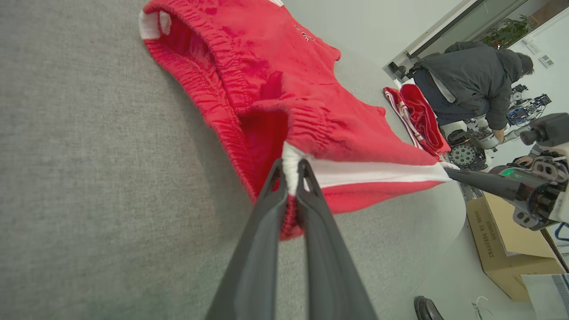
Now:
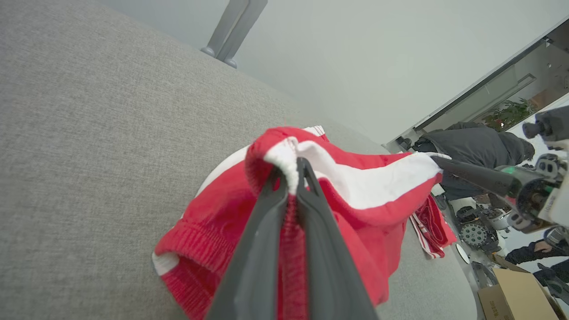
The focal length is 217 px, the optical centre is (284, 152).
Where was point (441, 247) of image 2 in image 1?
[436, 152]
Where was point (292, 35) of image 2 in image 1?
out of view
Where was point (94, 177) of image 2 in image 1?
[61, 64]
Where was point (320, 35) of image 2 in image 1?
out of view
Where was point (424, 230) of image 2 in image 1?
[420, 138]
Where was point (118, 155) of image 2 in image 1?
[84, 44]
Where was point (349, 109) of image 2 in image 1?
[341, 29]
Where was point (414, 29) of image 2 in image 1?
out of view
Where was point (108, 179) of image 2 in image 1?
[78, 67]
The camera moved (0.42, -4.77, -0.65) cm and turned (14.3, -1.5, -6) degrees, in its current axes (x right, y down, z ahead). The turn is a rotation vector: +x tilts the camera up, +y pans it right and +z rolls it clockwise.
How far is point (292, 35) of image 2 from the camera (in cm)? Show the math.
Same point in image 1: out of view, so can't triangulate
Estimated depth: about 62.4 cm
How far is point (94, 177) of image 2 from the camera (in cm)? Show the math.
Same point in image 1: (61, 64)
Lens distortion: too large to triangulate
Estimated depth: about 13.5 cm
